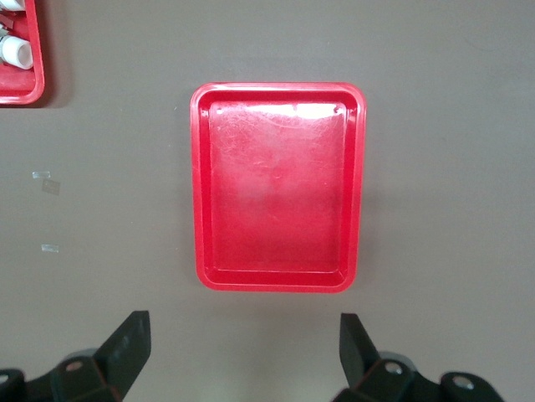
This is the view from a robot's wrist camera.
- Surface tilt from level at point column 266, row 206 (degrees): 0 deg
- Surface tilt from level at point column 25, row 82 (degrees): 4 deg
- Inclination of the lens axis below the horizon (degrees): 79 deg
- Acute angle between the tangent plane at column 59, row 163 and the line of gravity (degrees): 90 deg
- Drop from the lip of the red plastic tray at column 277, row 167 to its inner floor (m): 0.030 meters
